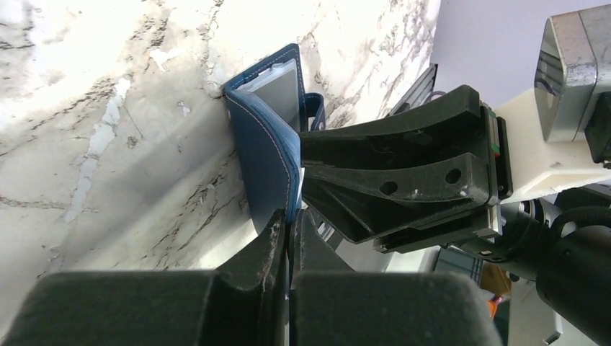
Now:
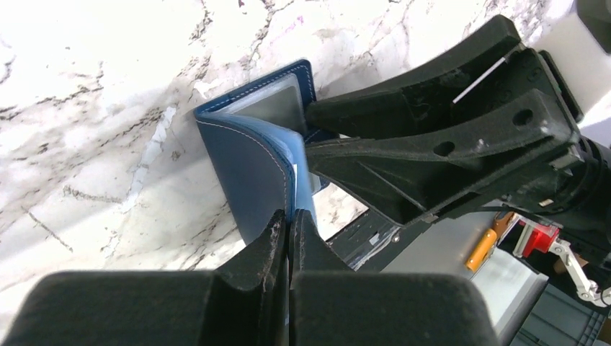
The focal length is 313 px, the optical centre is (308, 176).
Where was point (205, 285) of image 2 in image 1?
on the gripper
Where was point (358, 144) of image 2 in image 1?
moved
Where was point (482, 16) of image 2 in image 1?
[388, 10]
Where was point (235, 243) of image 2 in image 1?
[201, 248]
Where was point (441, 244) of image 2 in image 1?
hidden
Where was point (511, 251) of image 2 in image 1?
hidden
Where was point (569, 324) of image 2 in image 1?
hidden
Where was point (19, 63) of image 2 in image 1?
out of view
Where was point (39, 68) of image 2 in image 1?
out of view
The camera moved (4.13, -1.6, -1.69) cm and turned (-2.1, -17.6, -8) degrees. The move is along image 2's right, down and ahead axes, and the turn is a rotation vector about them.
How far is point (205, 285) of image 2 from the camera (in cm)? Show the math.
Match in image 1: it moves with the camera, so can't triangulate
Depth by eye ≈ 3.3 cm
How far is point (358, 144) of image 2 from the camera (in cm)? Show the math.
Match in image 1: it moved, so can't triangulate
Depth by eye ≈ 16.7 cm
